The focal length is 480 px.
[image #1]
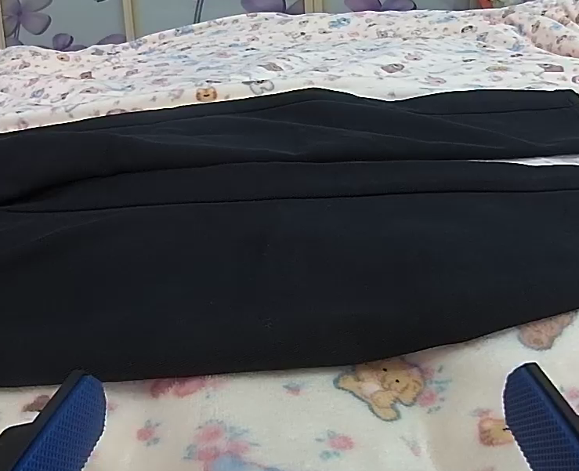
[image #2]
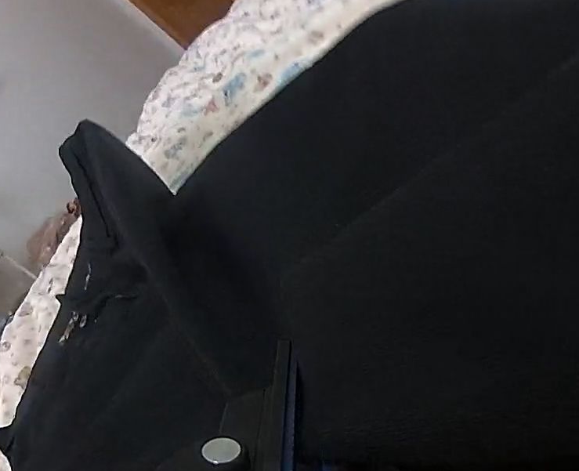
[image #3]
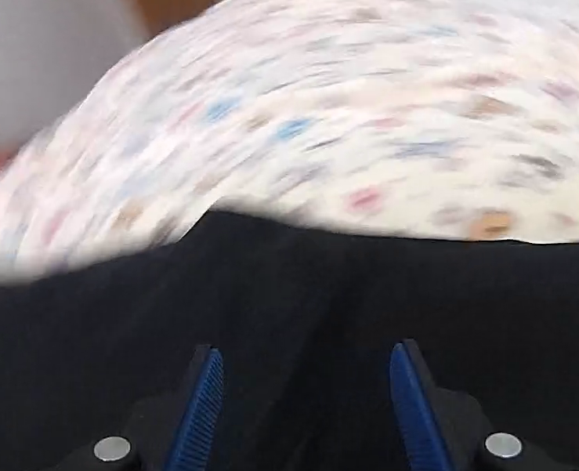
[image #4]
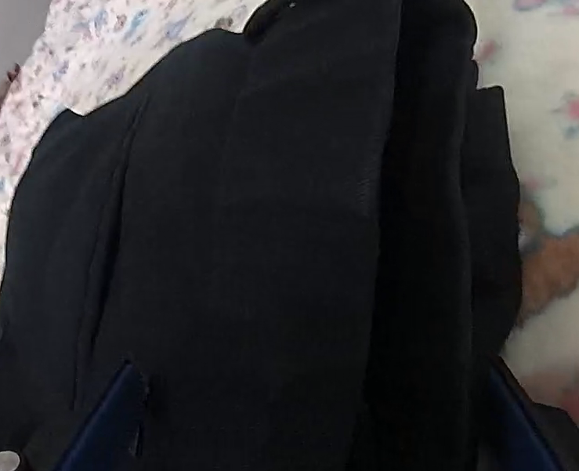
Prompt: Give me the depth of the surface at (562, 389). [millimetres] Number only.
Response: 78

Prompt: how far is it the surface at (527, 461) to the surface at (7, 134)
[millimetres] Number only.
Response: 813

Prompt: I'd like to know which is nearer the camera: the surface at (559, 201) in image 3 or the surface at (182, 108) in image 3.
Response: surface at (559, 201) in image 3

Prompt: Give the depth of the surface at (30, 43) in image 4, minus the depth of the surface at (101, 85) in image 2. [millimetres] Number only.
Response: -525

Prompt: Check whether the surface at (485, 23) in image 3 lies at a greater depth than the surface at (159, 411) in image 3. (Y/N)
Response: Y

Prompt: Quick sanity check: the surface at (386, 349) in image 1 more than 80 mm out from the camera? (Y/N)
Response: Y

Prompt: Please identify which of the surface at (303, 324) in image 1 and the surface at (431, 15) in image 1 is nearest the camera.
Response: surface at (303, 324) in image 1

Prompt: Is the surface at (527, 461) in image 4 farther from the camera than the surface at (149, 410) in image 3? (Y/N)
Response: N

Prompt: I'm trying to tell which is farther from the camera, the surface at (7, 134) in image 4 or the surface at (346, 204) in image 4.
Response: surface at (7, 134) in image 4

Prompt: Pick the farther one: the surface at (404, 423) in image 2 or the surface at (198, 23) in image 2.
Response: surface at (198, 23) in image 2

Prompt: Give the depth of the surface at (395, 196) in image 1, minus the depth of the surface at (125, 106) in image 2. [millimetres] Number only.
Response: -2624

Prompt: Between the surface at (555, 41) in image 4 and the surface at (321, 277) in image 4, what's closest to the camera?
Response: surface at (321, 277) in image 4

